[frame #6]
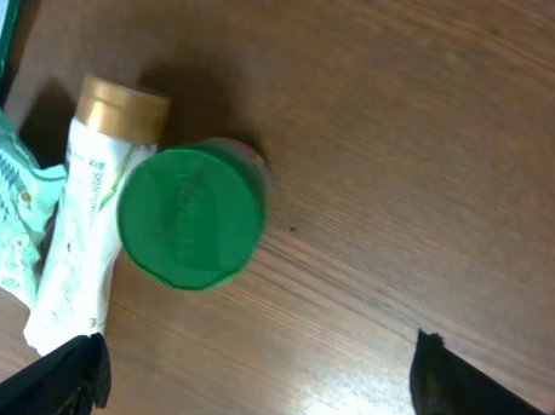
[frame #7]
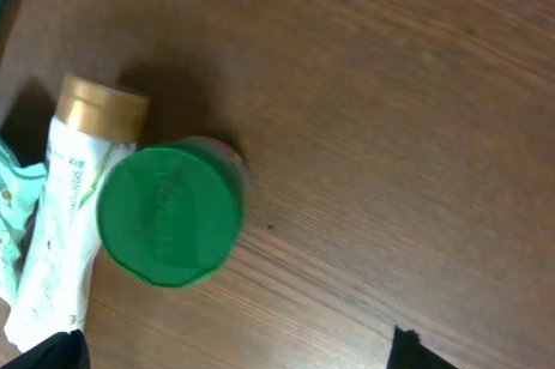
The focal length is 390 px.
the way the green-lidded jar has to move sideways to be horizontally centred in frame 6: right.
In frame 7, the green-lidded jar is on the left.
